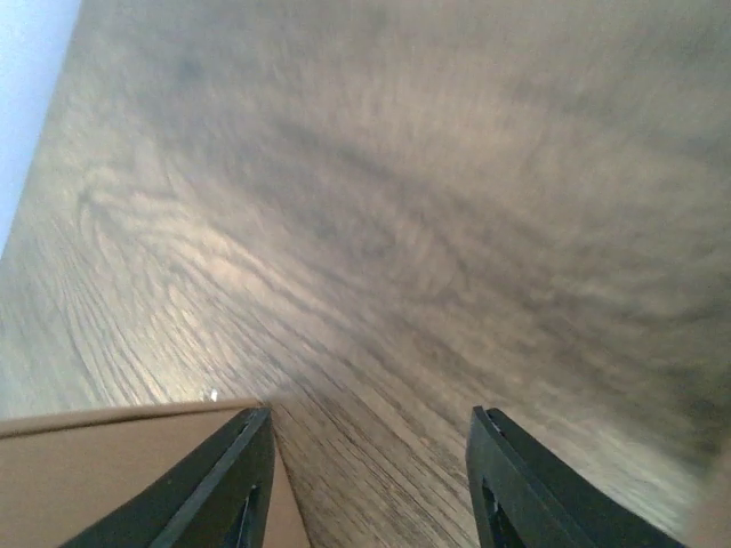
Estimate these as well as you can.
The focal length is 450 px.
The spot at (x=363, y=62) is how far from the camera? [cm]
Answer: 20.1 cm
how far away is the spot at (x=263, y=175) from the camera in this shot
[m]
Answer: 0.236 m
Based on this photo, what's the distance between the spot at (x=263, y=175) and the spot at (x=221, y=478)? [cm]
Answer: 19.1 cm
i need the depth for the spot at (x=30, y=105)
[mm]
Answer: 573 mm
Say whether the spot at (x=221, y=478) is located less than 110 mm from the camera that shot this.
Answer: yep
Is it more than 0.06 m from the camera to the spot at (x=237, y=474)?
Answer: yep
